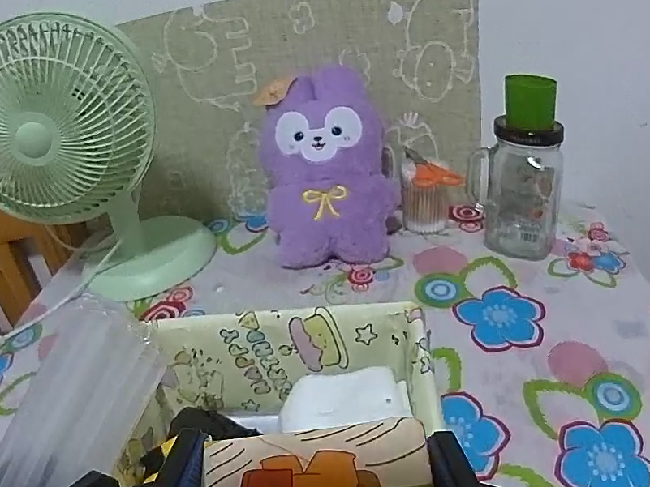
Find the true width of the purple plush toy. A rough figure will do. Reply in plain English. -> I'd put it at 12 centimetres.
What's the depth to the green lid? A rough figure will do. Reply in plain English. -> About 40 centimetres from the camera.
